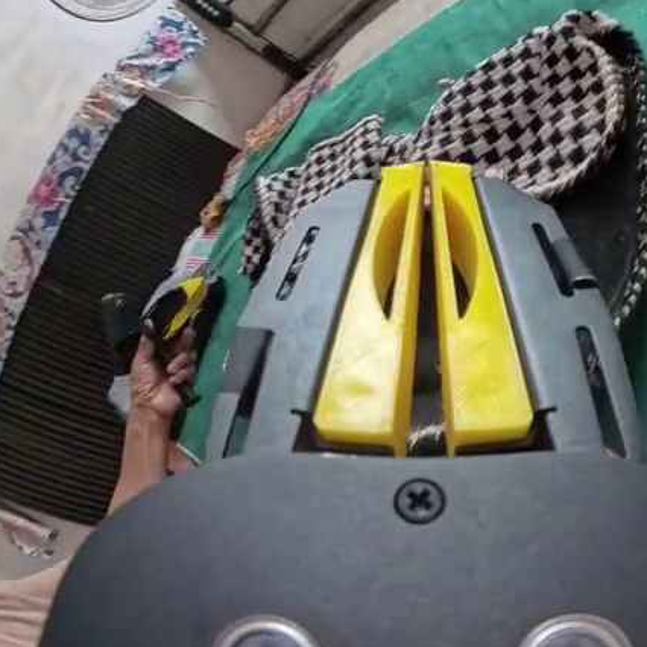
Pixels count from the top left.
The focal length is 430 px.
Straight-line distance, the spot at pixel x=70, y=61 to the spot at pixel x=169, y=228, in meters?
1.27
Straight-line distance, the spot at pixel x=145, y=70 to the spot at pixel x=626, y=330, in meters?
2.99
Straight-line distance, the spot at pixel x=66, y=217 to the spot at pixel x=75, y=69, in meters?
0.95
Is it more than 1 meter from the camera to the spot at pixel x=70, y=61?
yes
Please report the distance between the lens and the spot at pixel x=145, y=70. Give it in meters.
2.39
please estimate depth for the spot at pixel x=626, y=330
Give it in meters.
0.43
